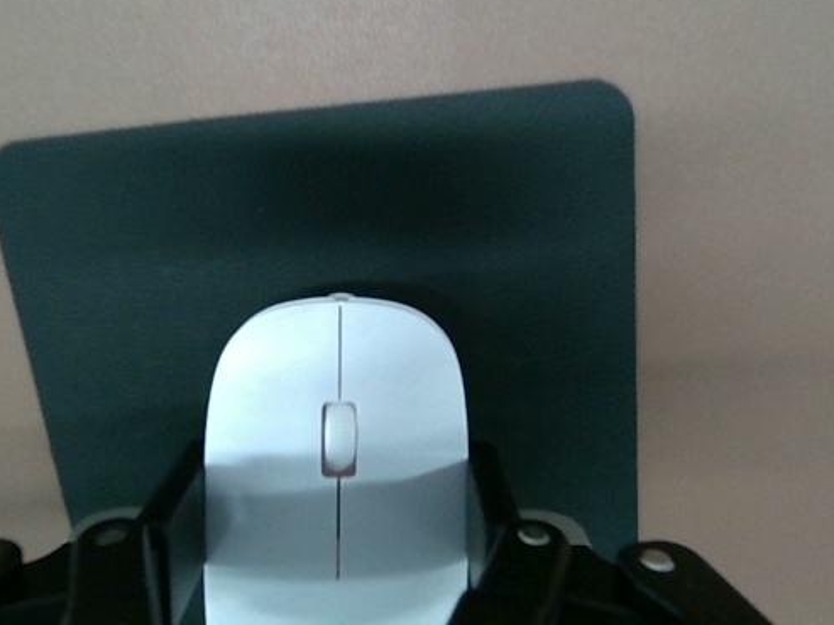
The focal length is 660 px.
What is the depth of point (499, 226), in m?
0.168
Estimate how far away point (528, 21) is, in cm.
15.8
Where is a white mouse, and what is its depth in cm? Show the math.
Location: (335, 456)
Edge pixels: (205, 459), (467, 459)
Size in the image = 467 - 205 = 262 px
True size ≈ 5.9 cm
Depth = focal length · true size / size in the image = 660 · 5.9 / 262 = 14.9 cm
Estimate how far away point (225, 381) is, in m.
0.148
